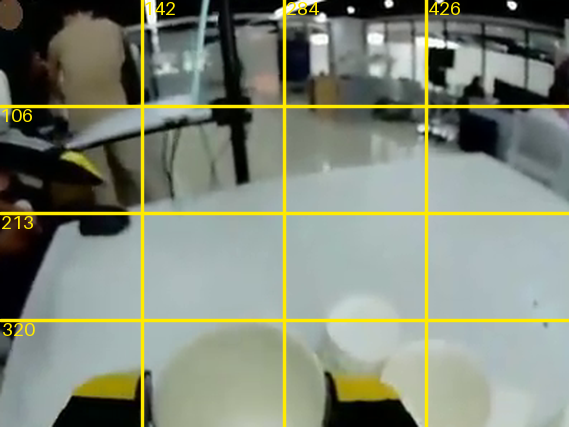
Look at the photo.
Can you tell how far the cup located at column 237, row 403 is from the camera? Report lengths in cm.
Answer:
9.3
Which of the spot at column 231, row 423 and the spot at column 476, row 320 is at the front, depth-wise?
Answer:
spot at column 231, row 423
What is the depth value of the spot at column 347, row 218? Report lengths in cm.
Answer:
47.3
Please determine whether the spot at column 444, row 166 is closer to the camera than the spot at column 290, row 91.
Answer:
Yes.
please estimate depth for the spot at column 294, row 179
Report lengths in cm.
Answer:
61.5
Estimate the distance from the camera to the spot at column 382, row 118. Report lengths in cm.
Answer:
468.7
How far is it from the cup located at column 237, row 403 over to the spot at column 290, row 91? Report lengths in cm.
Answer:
557.6
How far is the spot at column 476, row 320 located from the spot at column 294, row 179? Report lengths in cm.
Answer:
43.3
